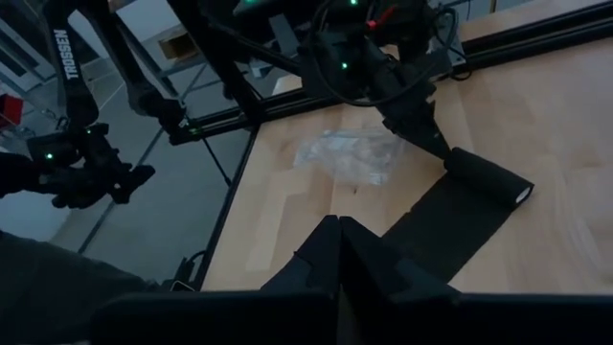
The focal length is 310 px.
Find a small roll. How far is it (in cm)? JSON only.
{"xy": [471, 169], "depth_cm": 39.9}
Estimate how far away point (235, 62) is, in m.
0.640
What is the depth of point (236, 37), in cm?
59.5
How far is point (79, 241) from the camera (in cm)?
218.3
